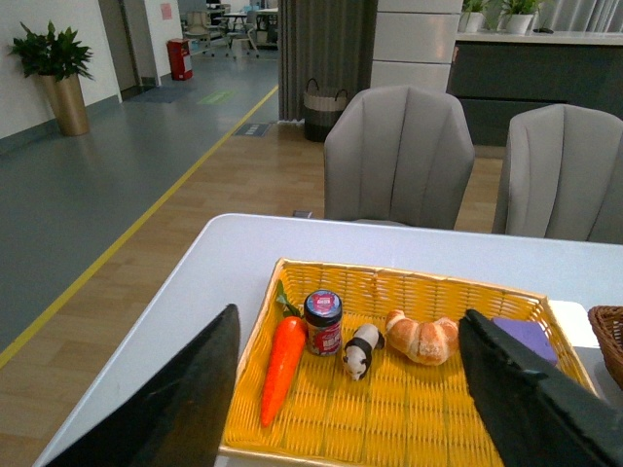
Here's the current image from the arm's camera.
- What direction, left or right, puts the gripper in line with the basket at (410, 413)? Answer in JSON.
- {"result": "right"}
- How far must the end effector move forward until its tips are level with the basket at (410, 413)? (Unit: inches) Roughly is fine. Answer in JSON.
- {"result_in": 8}
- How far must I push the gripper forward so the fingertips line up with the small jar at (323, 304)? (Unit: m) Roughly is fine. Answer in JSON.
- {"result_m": 0.29}
